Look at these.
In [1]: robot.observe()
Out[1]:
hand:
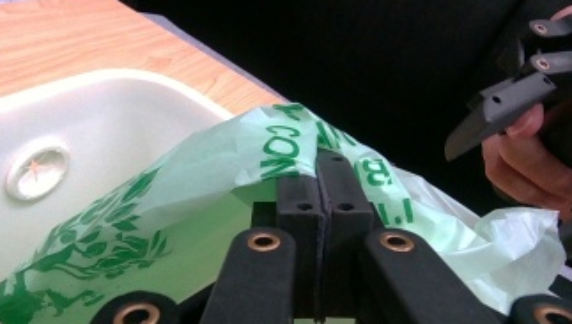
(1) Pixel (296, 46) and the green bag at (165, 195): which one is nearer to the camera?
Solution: the green bag at (165, 195)
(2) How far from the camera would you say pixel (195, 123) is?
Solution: 7 inches
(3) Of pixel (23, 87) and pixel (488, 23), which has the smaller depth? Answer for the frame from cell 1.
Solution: pixel (23, 87)
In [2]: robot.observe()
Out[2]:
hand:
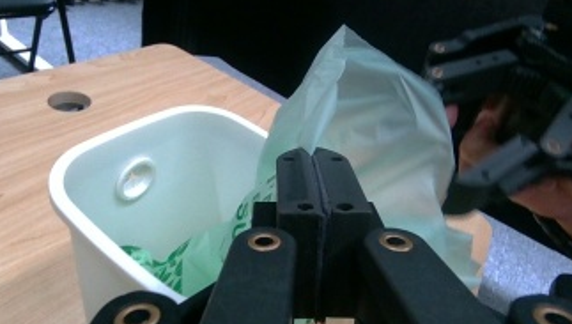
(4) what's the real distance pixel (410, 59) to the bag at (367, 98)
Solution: 47 inches
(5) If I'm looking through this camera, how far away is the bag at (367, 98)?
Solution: 5 inches
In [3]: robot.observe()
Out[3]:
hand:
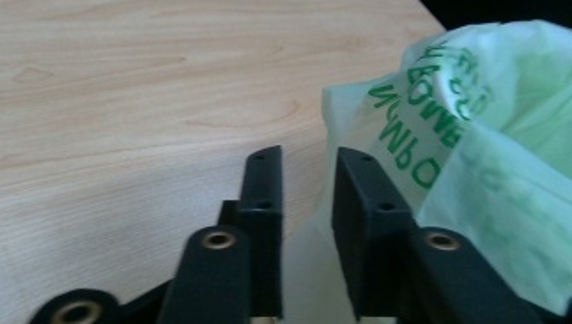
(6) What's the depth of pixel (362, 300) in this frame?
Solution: 3 inches
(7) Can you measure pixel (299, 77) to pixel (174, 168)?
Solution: 6 inches
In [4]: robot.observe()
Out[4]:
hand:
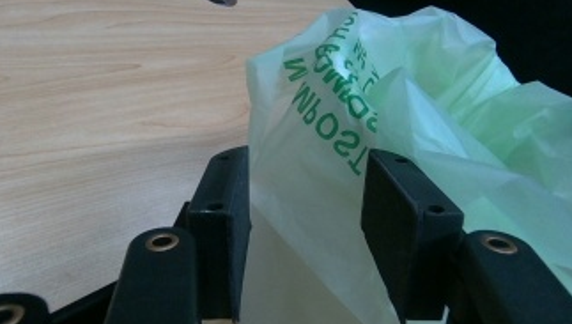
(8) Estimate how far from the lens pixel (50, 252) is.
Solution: 8 inches
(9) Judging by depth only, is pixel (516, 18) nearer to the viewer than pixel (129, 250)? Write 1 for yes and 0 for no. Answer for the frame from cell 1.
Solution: 0
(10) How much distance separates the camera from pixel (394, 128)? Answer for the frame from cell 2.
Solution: 5 inches
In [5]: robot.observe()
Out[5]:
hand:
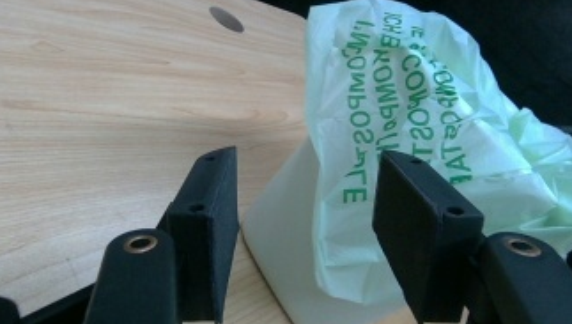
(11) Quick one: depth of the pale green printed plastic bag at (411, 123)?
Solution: 6 inches
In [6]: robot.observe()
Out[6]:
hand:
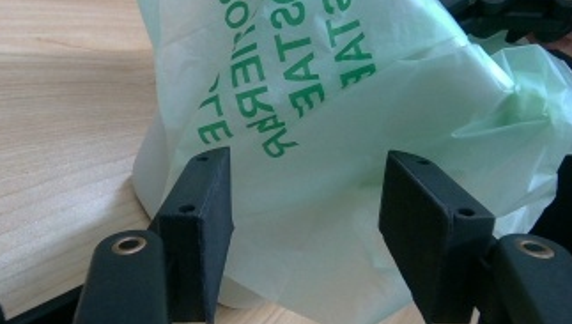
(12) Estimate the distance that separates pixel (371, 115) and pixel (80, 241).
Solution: 5 inches
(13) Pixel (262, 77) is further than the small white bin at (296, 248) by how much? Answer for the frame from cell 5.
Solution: 9 inches
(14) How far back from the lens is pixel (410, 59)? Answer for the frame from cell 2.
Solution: 48 inches
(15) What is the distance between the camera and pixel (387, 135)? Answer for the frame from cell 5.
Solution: 7 inches
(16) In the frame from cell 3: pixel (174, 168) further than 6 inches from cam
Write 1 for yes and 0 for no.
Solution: 1
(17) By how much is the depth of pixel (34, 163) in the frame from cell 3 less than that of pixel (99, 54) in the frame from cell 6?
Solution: 2 inches
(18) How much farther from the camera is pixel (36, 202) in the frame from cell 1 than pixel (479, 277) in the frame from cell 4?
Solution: 4 inches
